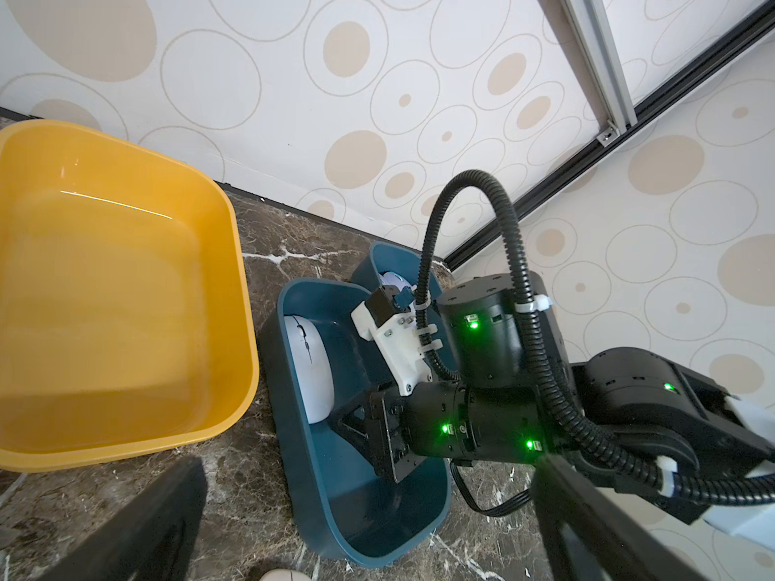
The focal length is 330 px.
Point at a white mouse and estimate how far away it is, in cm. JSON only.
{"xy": [309, 356], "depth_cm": 34.8}
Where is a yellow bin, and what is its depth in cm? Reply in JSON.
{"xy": [92, 358], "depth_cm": 24.5}
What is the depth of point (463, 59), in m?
0.447
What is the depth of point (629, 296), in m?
0.620
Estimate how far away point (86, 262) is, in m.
0.275
